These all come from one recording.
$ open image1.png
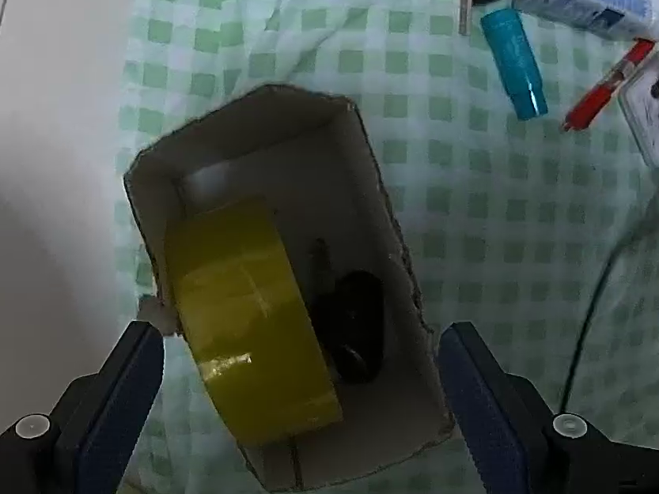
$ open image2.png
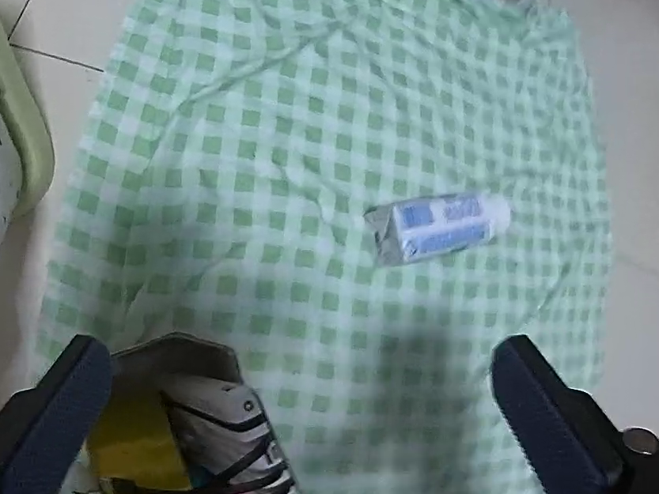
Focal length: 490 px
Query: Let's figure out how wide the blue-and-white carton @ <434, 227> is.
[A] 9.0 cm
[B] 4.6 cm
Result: B
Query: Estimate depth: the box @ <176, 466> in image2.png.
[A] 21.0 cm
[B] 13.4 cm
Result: A
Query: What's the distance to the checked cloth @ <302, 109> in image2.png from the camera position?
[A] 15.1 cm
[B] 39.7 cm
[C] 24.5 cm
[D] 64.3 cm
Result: B
